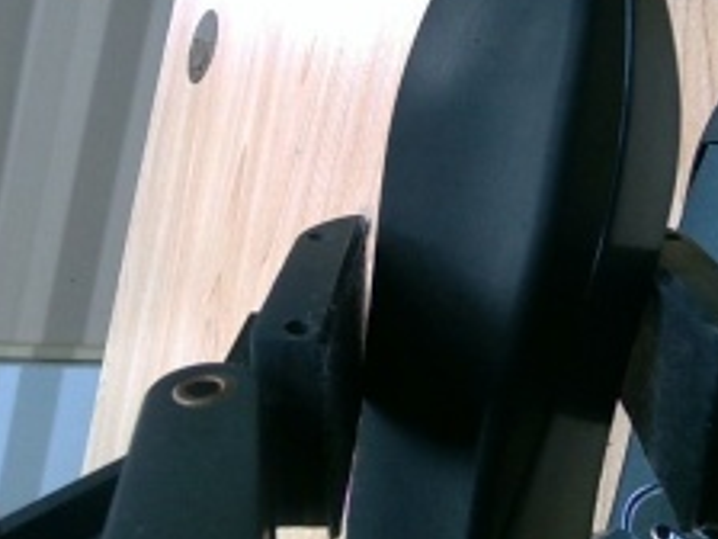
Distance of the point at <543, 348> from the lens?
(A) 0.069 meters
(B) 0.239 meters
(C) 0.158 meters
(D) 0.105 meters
A
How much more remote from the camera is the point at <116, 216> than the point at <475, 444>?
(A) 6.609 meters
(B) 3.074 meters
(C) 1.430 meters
C
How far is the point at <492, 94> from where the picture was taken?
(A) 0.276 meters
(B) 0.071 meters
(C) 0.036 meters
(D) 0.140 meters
B
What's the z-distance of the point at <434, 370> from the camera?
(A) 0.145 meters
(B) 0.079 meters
B
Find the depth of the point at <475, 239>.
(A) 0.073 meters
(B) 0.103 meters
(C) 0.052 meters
A
